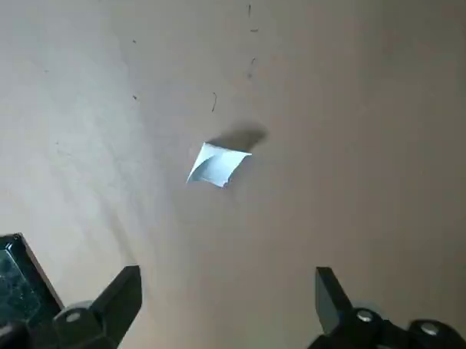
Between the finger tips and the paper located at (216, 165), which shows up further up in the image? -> The paper located at (216, 165)
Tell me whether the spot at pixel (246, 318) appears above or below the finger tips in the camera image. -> Below
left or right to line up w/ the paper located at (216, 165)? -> Left
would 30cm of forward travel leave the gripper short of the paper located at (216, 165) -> No
